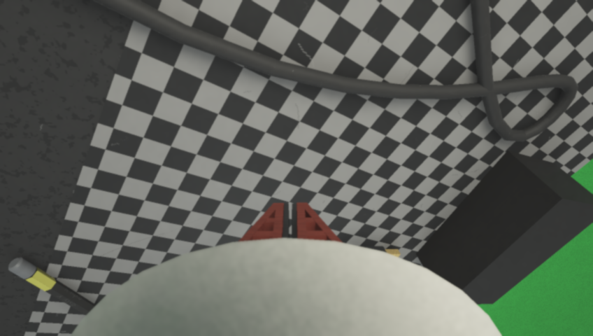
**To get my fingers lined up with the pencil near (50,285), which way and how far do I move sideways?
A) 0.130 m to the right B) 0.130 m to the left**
B

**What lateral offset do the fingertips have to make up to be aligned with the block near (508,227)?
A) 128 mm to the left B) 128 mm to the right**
B

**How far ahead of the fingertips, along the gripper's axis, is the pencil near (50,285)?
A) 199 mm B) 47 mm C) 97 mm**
B

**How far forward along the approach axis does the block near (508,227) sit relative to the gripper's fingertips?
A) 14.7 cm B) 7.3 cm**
B

